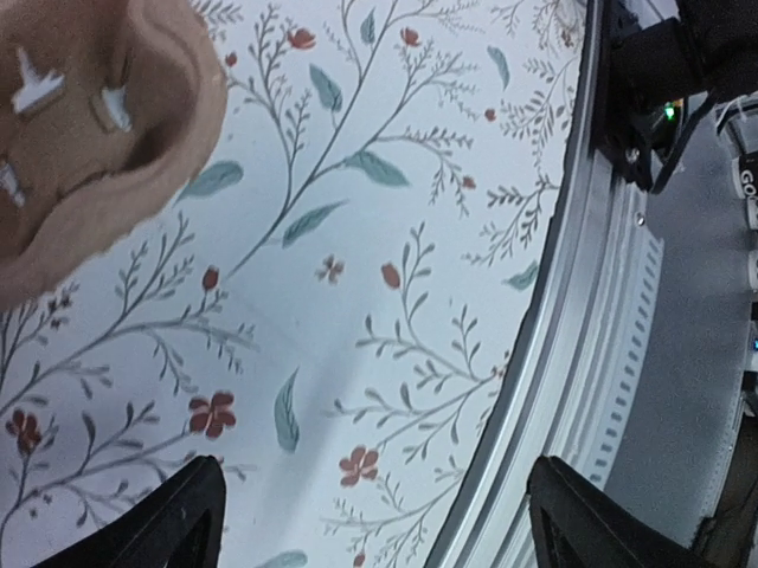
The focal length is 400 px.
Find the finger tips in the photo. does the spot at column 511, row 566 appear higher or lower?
lower
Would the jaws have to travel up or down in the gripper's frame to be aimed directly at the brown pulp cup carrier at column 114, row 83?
up
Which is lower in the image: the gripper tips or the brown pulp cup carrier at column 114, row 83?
the gripper tips
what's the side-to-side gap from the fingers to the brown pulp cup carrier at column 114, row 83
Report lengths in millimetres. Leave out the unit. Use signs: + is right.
-94
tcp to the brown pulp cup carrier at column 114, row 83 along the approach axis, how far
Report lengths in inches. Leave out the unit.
2.7
